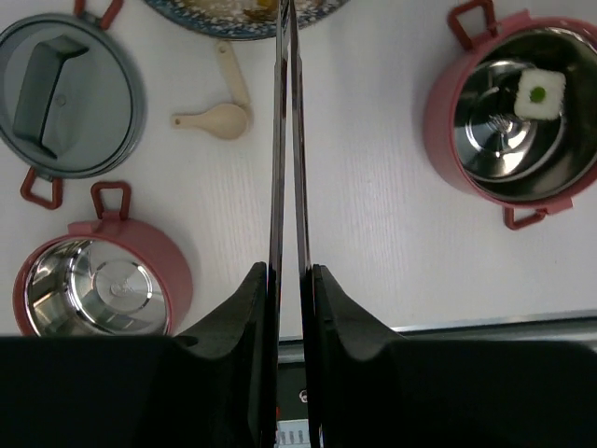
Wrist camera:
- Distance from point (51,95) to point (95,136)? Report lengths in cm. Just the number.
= 5
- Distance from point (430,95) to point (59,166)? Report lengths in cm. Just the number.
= 36
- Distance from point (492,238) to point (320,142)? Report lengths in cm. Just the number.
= 20
